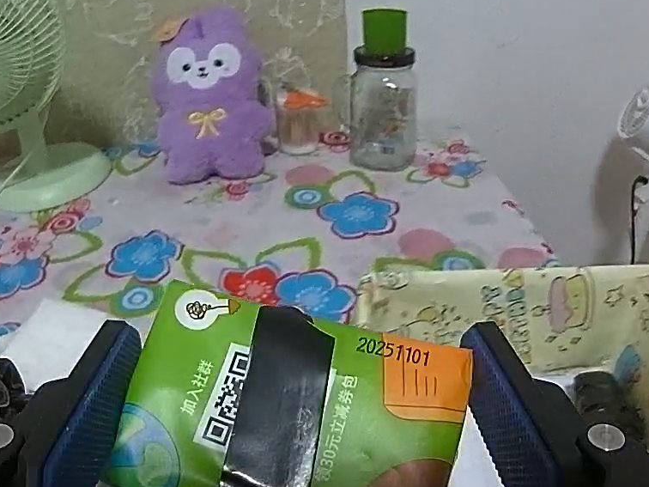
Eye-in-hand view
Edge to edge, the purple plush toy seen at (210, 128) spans 124 mm.
